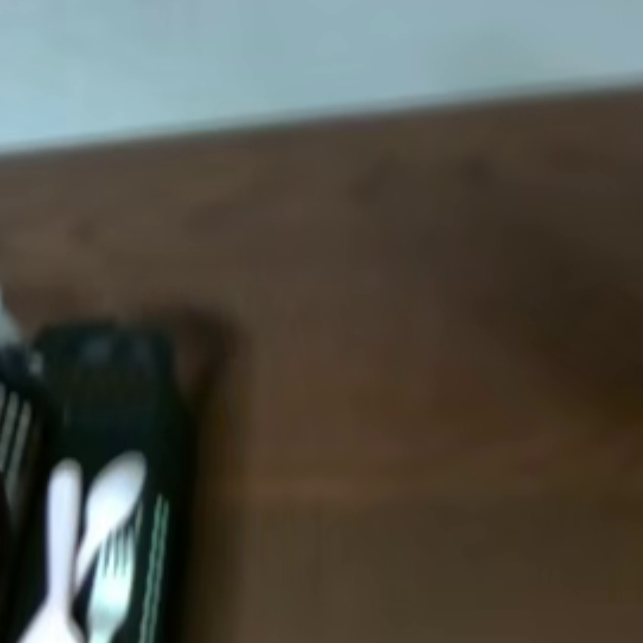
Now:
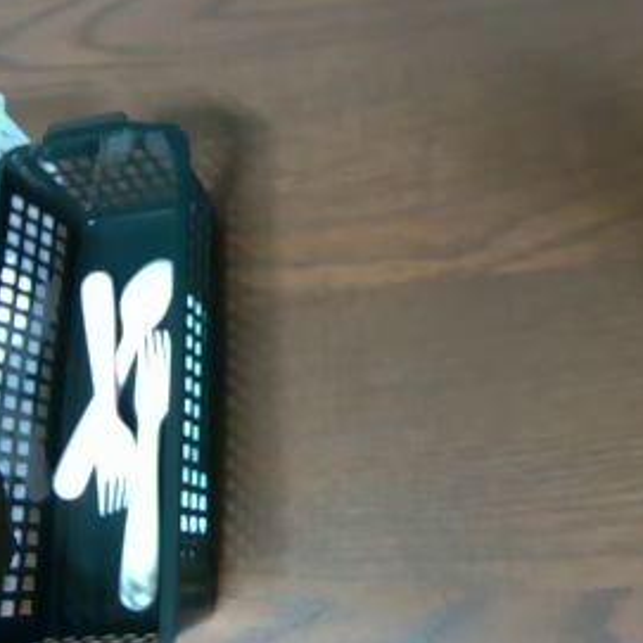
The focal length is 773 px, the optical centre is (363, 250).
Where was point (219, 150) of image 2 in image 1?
[200, 359]
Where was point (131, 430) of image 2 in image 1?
[83, 637]
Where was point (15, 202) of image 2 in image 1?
out of view
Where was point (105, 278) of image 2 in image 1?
[74, 477]
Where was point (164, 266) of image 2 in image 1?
[135, 469]
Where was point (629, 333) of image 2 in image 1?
[587, 564]
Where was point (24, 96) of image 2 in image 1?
[16, 287]
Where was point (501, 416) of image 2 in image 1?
out of view
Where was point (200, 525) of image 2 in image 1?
out of view
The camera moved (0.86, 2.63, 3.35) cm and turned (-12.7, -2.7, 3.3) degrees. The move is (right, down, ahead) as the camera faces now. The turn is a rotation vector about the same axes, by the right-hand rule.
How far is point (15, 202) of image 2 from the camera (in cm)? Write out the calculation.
Match in image 1: out of view, so can't triangulate
Estimated depth ≈ 47.5 cm
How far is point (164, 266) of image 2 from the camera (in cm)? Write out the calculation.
Match in image 1: (135, 469)
Lens distortion: small
With the camera's turn undone = (135, 469) rotated by (12.7, 2.7, -3.3) degrees = (189, 302)
Parallax in y = 302 - 266 = 36 px
Pixels from centre = 302 - 250 = 52 px
Depth = (focal length × move down - pixels from centre × move ahead) / parallax = (773 × 2.63 - 52 × 3.35) / 36 = (2032.99 - 174.2) / 36 = 1858.79 / 36 = 51.6 cm
